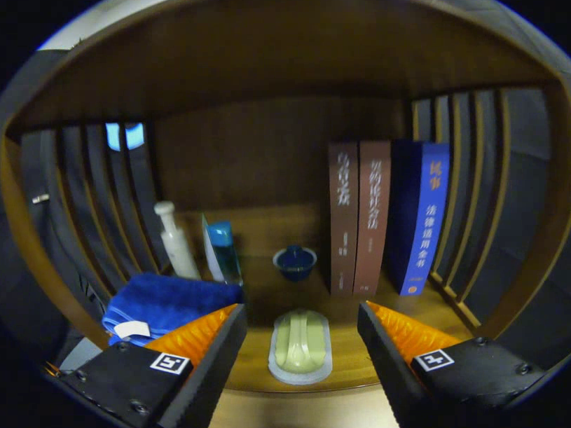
Question: How far away from the viewer does the folded blue towel at (164, 302) sit?
Answer: ~261 millimeters

Question: In this picture, how far from the camera is the surface at (127, 251)?
Answer: ~324 millimeters

Question: So how far away from us is the wooden countertop at (339, 358) in this picture?
Answer: ~224 millimeters

Question: How much is the distance from the folded blue towel at (164, 302) to the small dark blue bowl at (294, 261)?
Answer: ~222 millimeters

